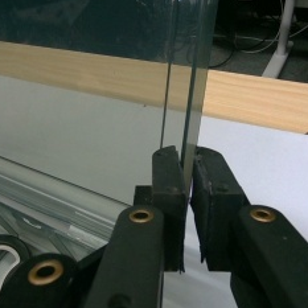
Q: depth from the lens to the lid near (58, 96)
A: About 13.6 cm.
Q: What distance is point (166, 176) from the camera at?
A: About 8.4 cm from the camera.
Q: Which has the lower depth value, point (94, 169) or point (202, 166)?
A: Point (202, 166) is the nearer one.
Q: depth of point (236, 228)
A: 7.1 cm or so.
